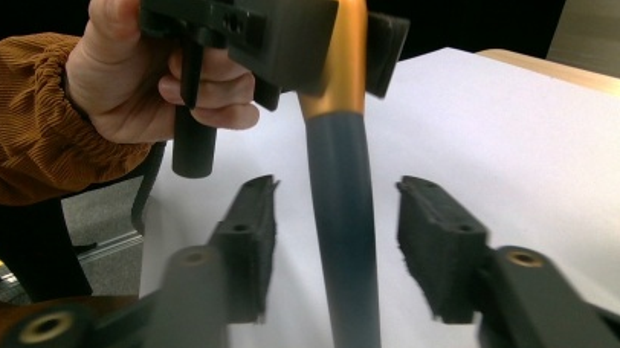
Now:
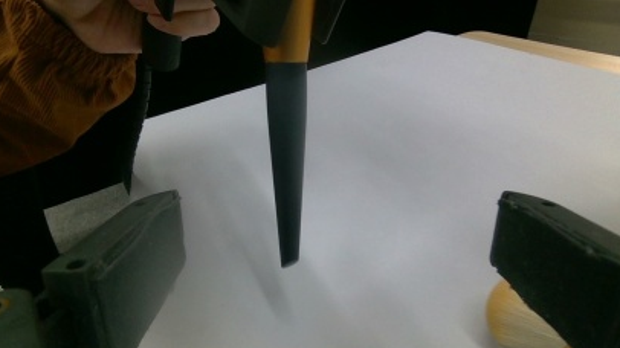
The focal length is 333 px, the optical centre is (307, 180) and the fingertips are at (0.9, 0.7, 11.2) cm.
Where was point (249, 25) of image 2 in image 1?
[276, 72]
